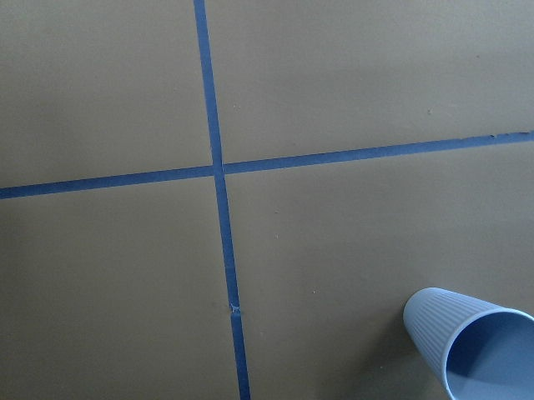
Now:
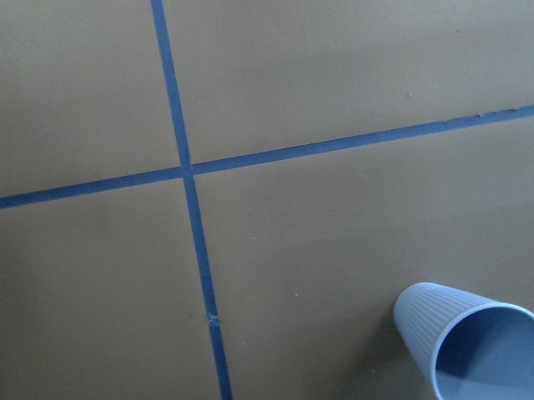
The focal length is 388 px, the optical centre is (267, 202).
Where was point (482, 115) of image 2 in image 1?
[496, 136]
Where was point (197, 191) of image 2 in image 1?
[227, 189]
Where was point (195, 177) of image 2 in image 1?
[226, 176]
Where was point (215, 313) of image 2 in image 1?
[237, 305]
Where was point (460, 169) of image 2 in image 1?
[473, 184]
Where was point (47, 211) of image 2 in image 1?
[85, 199]
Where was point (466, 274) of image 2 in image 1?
[473, 282]
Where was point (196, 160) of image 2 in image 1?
[228, 160]
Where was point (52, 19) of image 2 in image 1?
[102, 20]
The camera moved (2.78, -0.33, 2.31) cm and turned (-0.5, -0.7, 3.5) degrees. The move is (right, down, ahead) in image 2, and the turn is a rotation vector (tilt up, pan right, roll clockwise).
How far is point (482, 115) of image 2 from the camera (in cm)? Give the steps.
Match in image 1: (496, 136)
Lens distortion: small
Without the rotation = (496, 136) rotated by (0.5, 0.7, -3.5) degrees = (498, 118)
Parallax in x = 498 − 482 = 16 px
Pixels from centre = 498 − 267 = 231 px
Depth = (focal length × move right − pixels from centre × move ahead) / parallax = (388 × 2.78 − 231 × 2.31) / 16 = (1078.64 − 533.61) / 16 = 545.03 / 16 = 34.1 cm
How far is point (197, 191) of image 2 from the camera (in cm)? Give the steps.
Match in image 1: (227, 189)
Lens distortion: small
Without the rotation = (227, 189) rotated by (0.5, 0.7, -3.5) degrees = (231, 188)
Parallax in x = 231 − 197 = 34 px
Pixels from centre = 231 − 267 = -36 px
Depth = (focal length × move right − pixels from centre × move ahead) / parallax = (388 × 2.78 − (-36) × 2.31) / 34 = (1078.64 − (-83.16)) / 34 = 1161.8 / 34 = 34.2 cm
